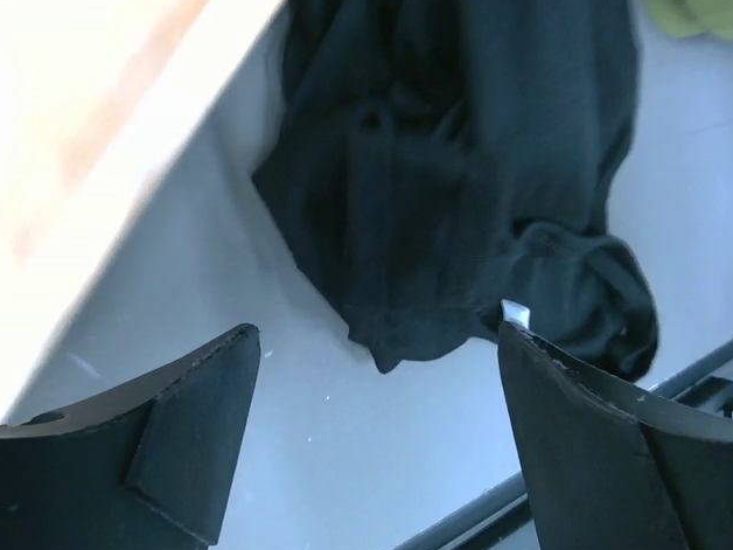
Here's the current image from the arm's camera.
> Determine whether point (97, 425) is positioned farther from the camera than point (518, 246). True or false?
False.
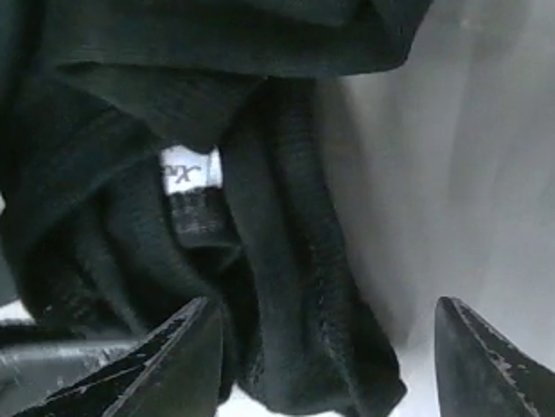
> Determine whether point (552, 408) is positioned farther from the camera than point (448, 51). True or false?
False.
